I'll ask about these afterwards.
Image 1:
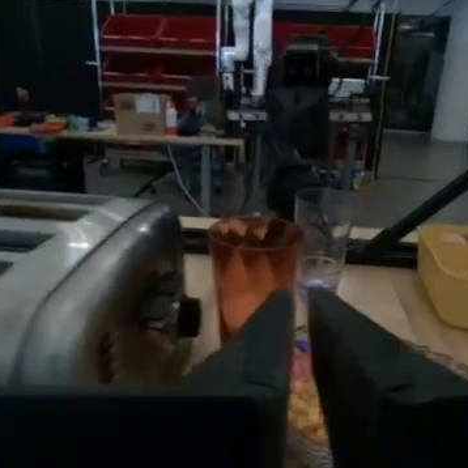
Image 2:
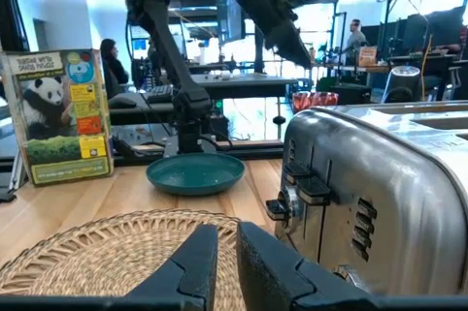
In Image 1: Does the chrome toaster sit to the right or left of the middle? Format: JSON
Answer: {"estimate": "left"}
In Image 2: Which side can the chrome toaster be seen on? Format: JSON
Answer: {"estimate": "right"}
